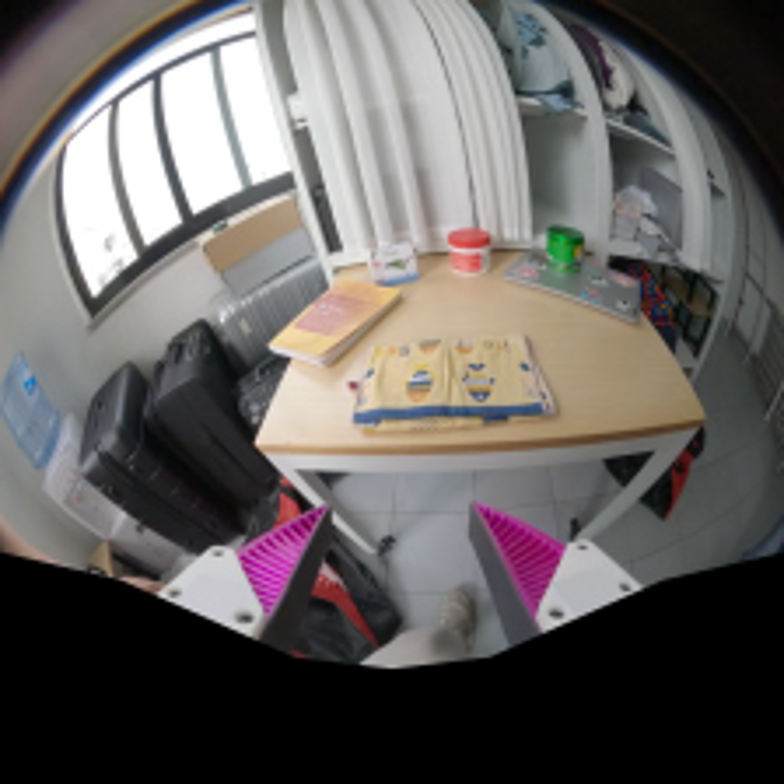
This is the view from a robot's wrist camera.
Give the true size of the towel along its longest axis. Probably 10.1 inches.
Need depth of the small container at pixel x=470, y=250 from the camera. Around 23.4 inches.
